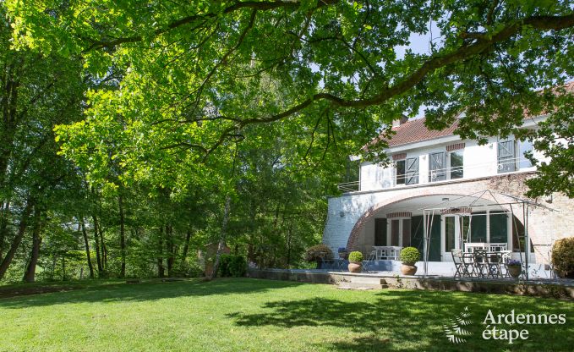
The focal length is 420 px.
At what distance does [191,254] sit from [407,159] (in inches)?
599

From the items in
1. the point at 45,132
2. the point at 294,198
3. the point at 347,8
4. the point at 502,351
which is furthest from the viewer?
the point at 294,198

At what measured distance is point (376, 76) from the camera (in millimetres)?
8578

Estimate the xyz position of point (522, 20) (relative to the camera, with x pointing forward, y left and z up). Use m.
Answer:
(5.14, -2.89, 1.90)

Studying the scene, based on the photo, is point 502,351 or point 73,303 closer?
point 502,351

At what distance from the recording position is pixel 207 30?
7809 millimetres

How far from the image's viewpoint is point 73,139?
930 cm

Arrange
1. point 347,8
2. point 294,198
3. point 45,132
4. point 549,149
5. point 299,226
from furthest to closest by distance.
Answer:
point 299,226 > point 294,198 > point 45,132 > point 549,149 > point 347,8

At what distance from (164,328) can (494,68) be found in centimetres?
892

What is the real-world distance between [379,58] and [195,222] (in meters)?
15.1

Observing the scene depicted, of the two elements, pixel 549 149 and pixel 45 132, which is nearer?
pixel 549 149

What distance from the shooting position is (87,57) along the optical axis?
23.9 ft

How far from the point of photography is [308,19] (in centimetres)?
760

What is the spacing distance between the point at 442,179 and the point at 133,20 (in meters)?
17.5

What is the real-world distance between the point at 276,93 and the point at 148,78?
41.3ft

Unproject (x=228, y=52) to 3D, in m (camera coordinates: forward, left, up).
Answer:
(8.25, 1.15, 2.42)

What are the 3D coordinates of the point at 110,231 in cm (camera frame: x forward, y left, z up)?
(2523, 1065, -334)

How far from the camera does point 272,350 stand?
628cm

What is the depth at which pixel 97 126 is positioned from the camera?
9.52 m

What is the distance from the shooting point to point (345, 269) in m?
19.7

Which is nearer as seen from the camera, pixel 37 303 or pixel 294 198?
pixel 37 303

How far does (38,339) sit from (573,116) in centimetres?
1240

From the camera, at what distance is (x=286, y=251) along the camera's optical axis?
24.4 meters
